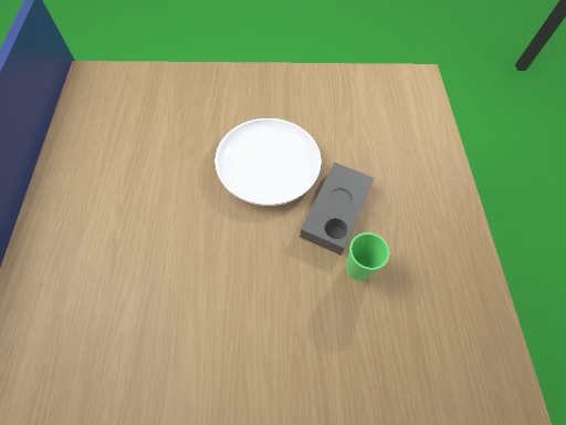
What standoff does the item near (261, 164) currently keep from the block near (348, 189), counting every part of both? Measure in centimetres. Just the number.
2
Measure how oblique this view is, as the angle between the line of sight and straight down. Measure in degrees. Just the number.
29
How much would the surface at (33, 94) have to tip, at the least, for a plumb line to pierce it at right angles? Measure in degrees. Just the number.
90
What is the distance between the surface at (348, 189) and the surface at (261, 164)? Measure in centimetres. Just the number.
19
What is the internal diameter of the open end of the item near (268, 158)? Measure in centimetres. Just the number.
21
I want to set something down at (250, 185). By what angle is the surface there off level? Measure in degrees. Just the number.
2
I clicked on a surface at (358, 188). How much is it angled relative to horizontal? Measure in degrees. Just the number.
0
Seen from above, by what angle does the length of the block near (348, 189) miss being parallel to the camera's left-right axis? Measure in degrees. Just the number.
65
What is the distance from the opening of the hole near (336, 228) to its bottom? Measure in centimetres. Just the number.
3
